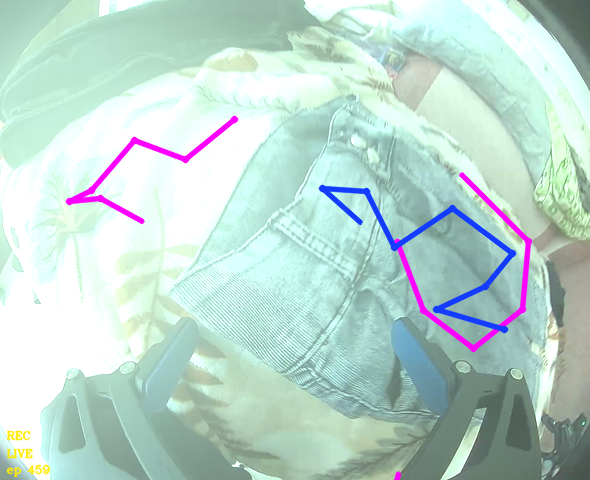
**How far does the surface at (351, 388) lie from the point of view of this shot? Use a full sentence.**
From the look of it, the surface at (351, 388) is 9.7 centimeters from the camera.

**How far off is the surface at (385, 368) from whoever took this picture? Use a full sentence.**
The distance from the camera to the surface at (385, 368) comes out to 10.5 centimeters.

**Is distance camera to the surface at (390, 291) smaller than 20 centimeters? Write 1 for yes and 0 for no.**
1

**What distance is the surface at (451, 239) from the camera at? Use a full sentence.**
The depth of the surface at (451, 239) is 20.0 centimeters.

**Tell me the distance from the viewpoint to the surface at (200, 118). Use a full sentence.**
The camera sees the surface at (200, 118) at a depth of 17.2 centimeters.

